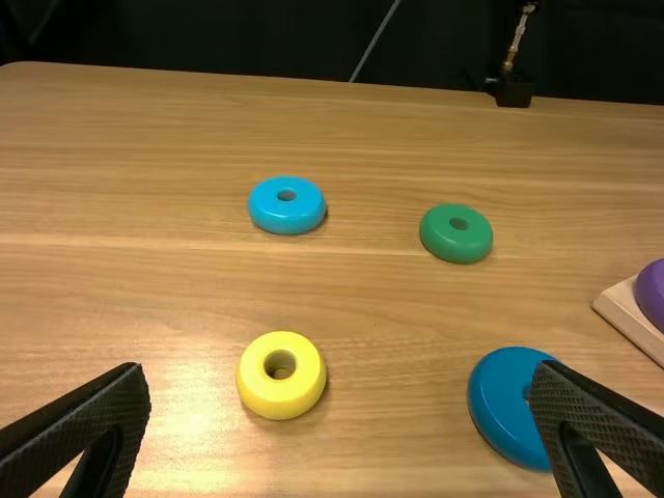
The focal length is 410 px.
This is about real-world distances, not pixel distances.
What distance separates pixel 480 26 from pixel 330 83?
10.00 inches

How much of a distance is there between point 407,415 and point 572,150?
40.7cm

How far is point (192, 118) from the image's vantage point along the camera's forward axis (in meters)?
0.459

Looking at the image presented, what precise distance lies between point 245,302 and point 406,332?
10.7 centimetres

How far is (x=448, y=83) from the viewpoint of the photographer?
657 millimetres

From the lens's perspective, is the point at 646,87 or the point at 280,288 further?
the point at 646,87

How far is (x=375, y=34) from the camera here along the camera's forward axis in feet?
1.877

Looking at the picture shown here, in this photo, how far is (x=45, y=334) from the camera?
23.9 cm

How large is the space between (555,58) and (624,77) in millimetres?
127

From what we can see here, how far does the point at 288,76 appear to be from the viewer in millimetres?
620

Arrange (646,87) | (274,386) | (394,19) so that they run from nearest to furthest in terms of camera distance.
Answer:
(274,386), (394,19), (646,87)

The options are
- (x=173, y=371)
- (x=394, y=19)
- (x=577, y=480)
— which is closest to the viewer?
(x=577, y=480)

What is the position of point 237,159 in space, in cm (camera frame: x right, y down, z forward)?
(-9.7, -8.7, 40.2)

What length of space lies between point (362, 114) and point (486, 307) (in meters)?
0.309

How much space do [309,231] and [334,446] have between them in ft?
0.555

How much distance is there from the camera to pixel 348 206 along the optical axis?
0.358 meters

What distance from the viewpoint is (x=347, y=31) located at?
57.4cm

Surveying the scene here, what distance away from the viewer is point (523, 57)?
0.679 meters

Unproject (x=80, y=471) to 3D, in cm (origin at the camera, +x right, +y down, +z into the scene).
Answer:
(-4.1, 3.6, 6.4)

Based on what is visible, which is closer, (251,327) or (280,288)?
(251,327)

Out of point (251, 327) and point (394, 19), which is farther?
point (394, 19)

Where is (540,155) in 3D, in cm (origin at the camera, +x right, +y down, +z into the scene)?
(23.3, -10.5, 46.0)

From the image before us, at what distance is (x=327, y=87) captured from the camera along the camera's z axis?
1.833 feet
